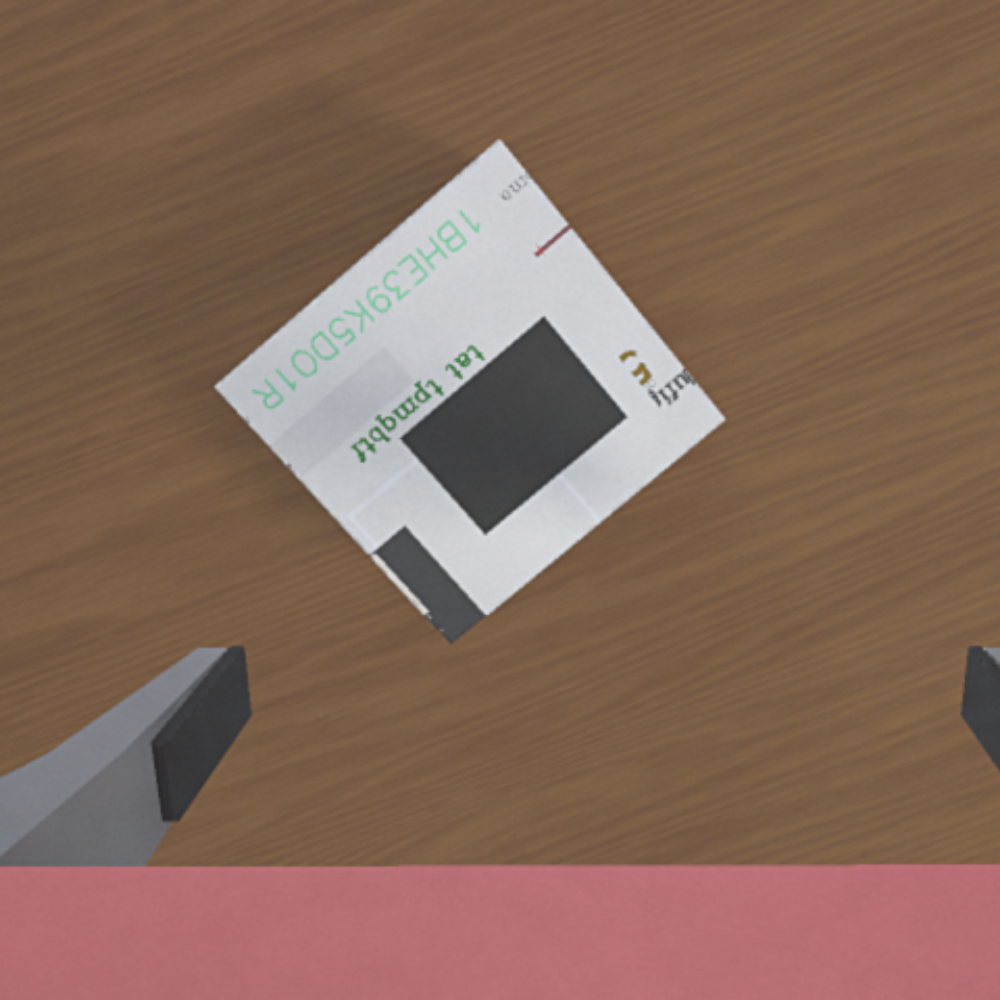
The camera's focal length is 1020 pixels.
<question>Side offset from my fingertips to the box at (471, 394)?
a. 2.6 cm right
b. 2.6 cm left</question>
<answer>b</answer>
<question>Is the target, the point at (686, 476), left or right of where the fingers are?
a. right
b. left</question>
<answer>a</answer>
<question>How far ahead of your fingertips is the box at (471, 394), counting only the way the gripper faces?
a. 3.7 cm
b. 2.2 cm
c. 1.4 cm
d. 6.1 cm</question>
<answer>d</answer>
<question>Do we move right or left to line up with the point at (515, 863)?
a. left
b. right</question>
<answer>a</answer>
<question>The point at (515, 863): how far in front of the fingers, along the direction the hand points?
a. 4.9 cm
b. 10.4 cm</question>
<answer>b</answer>
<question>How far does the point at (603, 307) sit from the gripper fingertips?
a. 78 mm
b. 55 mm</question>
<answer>a</answer>
